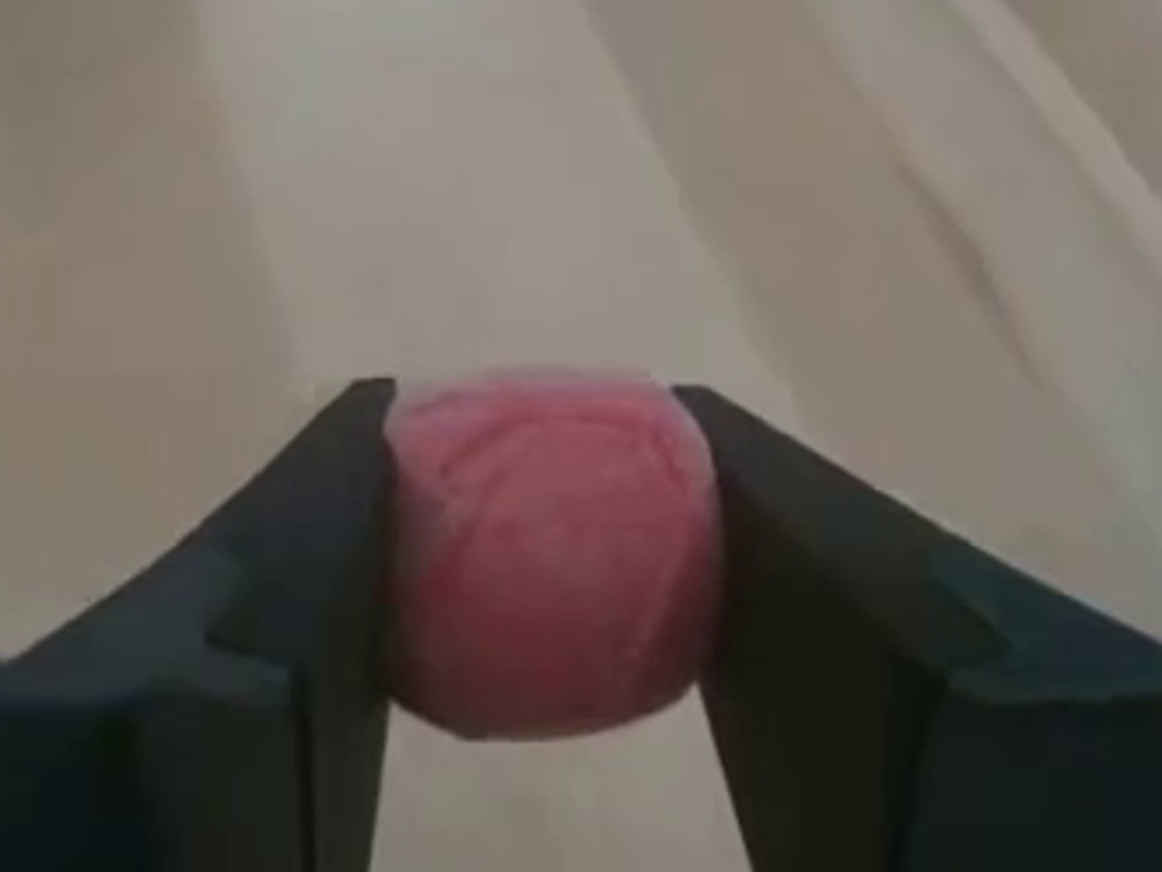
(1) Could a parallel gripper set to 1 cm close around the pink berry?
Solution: no
